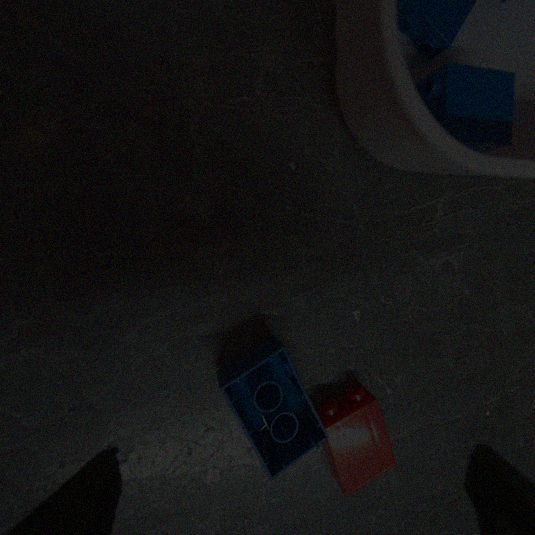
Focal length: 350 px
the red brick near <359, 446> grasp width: 3.4 cm
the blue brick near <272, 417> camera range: 15.8 cm
